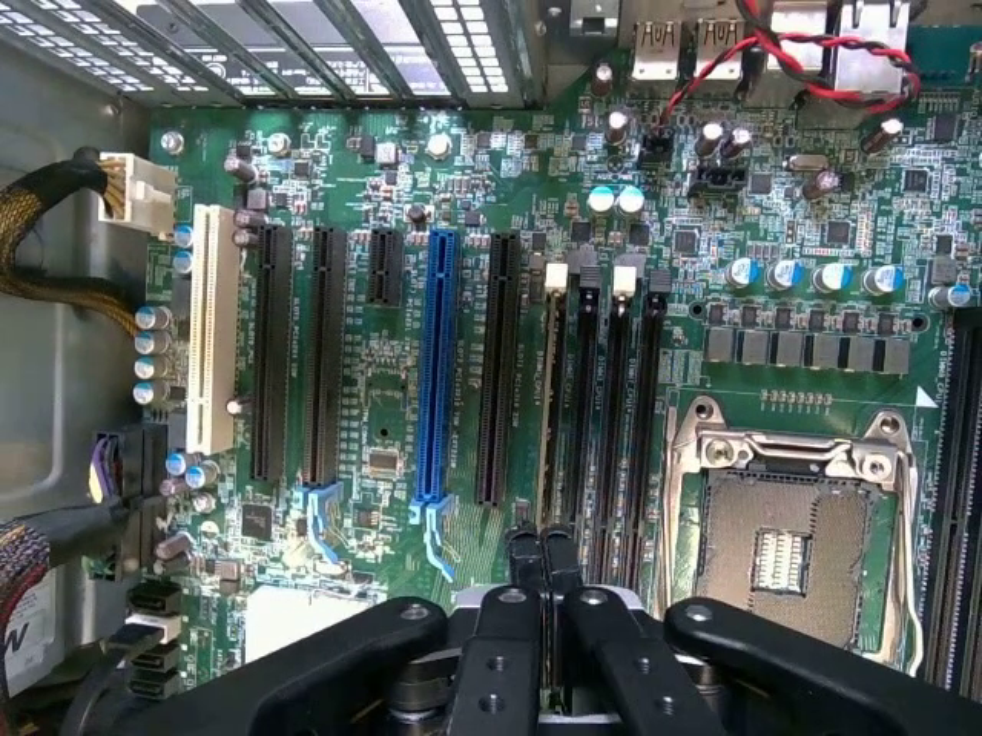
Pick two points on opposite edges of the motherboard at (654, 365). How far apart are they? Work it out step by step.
Actual size: about 27.1 cm
Edge pixels: (141, 377), (946, 359)
Size in pixels = sqrt((946 - 141)^2 + (377 - 359)^2) = 805 px
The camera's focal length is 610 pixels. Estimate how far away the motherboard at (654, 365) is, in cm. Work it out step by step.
Depth = focal length * actual size / size in pixels = 610 * 27.1 / 805 = 20.5 cm
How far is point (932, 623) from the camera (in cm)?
18.8
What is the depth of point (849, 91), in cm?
16.0
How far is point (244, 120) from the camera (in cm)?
21.6
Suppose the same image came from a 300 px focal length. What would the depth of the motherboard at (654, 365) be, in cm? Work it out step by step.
Depth = focal length * actual size / size in pixels = 300 * 27.1 / 805 = 10.1 cm
